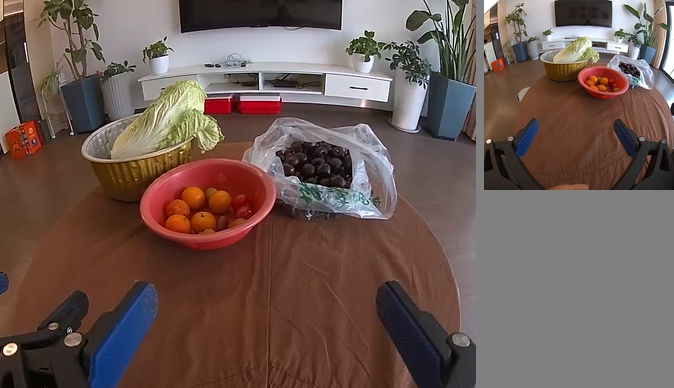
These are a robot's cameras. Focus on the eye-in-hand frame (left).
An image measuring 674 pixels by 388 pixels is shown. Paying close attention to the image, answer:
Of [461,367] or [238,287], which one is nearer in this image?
[461,367]

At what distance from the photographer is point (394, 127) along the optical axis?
193.4 cm

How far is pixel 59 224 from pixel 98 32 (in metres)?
2.41

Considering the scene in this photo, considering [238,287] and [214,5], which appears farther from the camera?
[214,5]

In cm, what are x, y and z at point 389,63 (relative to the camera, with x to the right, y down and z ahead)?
(120.5, -109.5, 173.4)

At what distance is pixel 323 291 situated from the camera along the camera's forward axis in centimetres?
28.9

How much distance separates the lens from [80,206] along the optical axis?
47.1cm

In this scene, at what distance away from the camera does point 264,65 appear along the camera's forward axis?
200.1 cm

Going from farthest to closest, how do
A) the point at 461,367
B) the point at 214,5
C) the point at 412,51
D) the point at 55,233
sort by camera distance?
the point at 214,5, the point at 412,51, the point at 55,233, the point at 461,367

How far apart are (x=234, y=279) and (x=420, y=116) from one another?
2.46m

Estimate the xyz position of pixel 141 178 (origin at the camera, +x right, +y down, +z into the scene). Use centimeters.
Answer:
(-16.5, -2.8, 43.0)

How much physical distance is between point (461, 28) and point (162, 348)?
254.5cm

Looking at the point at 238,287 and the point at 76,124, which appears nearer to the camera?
the point at 238,287

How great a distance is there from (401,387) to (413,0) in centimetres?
254.3

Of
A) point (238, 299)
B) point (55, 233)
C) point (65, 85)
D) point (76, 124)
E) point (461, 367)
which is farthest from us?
point (76, 124)

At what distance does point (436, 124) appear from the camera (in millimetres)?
1706

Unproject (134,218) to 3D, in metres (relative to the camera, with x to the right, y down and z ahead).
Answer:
(-0.176, 0.040, 0.427)

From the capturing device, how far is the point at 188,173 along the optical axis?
442mm

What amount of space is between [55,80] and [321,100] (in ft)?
8.47

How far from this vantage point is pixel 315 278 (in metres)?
0.31

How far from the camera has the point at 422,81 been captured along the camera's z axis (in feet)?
4.98

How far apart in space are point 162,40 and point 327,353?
2461 millimetres

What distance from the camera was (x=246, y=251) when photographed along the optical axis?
13.93 inches
